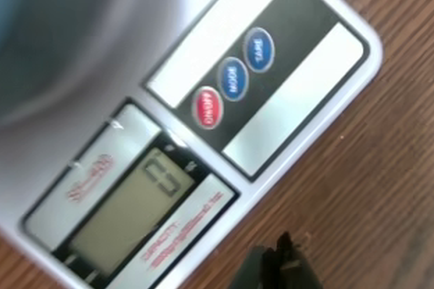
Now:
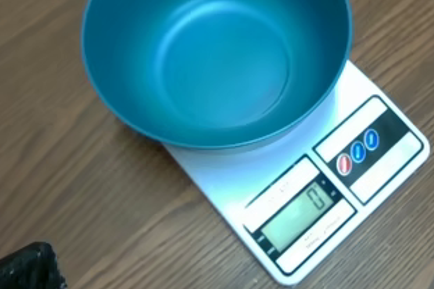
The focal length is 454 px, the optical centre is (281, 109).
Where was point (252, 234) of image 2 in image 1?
[54, 252]
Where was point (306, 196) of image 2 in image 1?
[143, 175]
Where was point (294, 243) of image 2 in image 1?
[131, 260]
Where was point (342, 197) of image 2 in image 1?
[210, 172]
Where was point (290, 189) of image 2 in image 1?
[109, 168]
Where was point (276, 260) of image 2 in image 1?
out of view
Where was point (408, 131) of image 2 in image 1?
[335, 21]
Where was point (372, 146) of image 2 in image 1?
[261, 64]
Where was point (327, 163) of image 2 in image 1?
[174, 109]
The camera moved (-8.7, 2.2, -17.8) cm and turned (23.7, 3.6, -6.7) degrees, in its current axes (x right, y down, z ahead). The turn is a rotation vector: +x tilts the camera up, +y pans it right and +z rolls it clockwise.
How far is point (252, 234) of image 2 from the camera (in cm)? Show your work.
In image 1: (54, 252)
Lens distortion: small
Corrected for the turn = (54, 252) rotated by (-23.7, -3.6, 6.7) degrees = (-81, 476)
Shift in x = -81 - 252 = -333 px
Pixels from centre = -81 - 281 = -362 px
Depth = (focal length × move right - pixels from centre × move ahead) / shift = (454 × (-8.7) - (-362) × (-17.8)) / (-333) = (-3949.8 - 6443.6) / (-333) = -10393.4 / (-333) = 31.2 cm
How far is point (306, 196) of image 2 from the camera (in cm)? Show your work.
In image 1: (143, 175)
Lens distortion: small
Corrected for the turn = (143, 175) rotated by (-23.7, -3.6, 6.7) degrees = (65, 373)
Shift in x = 65 - 306 = -241 px
Pixels from centre = 65 - 281 = -216 px
Depth = (focal length × move right - pixels from centre × move ahead) / shift = (454 × (-8.7) - (-216) × (-17.8)) / (-241) = (-3949.8 - 3844.8) / (-241) = -7794.6 / (-241) = 32.3 cm
